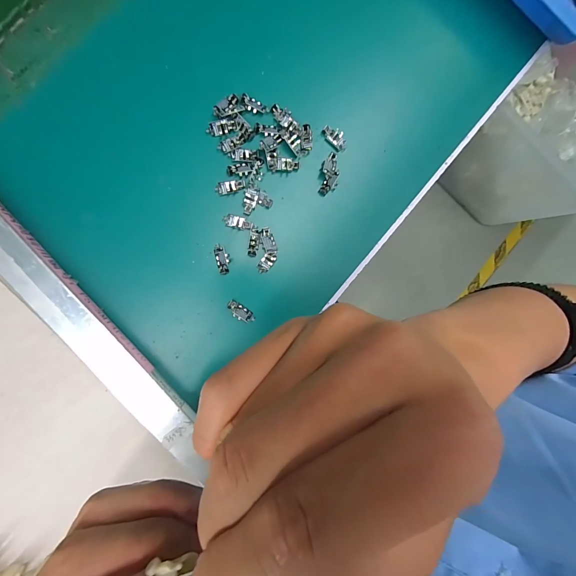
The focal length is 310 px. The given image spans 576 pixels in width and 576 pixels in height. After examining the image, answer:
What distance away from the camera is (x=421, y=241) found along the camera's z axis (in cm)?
105.5

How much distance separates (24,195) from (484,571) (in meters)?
0.40

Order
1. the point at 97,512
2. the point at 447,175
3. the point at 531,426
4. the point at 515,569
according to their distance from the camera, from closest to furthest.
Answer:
the point at 97,512 < the point at 515,569 < the point at 531,426 < the point at 447,175

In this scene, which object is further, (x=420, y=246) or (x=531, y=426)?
(x=420, y=246)

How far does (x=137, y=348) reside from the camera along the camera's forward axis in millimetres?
268

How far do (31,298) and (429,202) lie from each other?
1.07m

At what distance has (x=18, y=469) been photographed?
0.863ft

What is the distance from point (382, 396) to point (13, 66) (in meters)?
0.37

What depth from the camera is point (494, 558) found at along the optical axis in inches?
6.23

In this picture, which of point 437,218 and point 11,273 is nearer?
point 11,273

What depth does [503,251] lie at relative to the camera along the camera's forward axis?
116.9cm

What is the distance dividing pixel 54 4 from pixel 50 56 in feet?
0.14

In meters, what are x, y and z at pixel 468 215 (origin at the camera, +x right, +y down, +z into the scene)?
(0.622, -0.249, 1.075)

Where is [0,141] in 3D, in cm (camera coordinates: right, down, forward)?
(-23.6, -12.0, 25.5)

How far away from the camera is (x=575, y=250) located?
115.3 cm

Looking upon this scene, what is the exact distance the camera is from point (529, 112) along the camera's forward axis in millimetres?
785

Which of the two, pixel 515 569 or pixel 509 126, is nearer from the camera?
pixel 515 569

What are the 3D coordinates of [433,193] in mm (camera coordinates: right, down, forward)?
(484, -315, 1035)

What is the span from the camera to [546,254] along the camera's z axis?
1.20 metres

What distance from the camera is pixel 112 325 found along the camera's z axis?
0.25 metres

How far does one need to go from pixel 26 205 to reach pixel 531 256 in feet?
4.93

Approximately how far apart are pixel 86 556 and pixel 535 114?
43.74 inches

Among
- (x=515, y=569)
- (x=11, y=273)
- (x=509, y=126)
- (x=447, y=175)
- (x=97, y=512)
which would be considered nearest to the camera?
(x=97, y=512)
